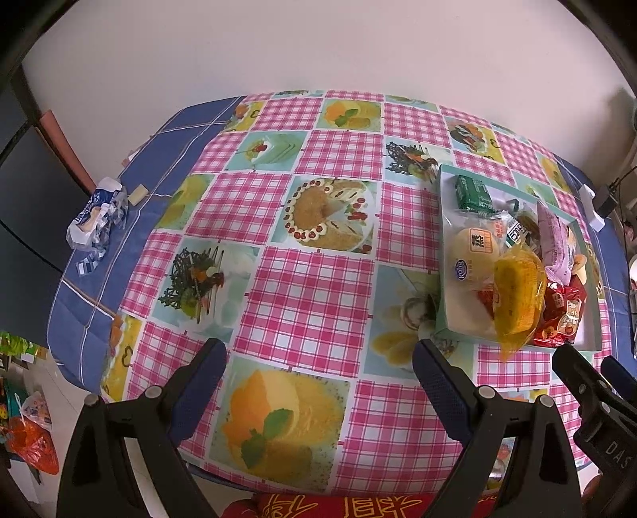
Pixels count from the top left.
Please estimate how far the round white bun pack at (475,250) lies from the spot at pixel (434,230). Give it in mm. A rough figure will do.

77

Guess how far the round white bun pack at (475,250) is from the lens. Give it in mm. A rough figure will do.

202

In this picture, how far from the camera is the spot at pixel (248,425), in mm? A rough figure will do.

189

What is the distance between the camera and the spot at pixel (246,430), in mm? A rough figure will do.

187

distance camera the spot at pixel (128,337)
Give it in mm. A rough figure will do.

231

